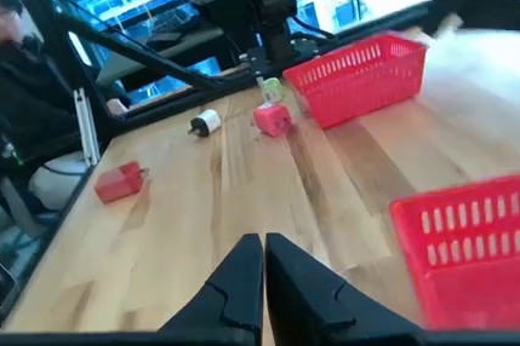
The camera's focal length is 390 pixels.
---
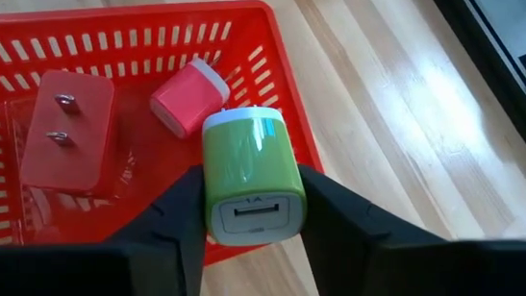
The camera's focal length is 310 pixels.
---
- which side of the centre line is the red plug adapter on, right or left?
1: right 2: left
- 2
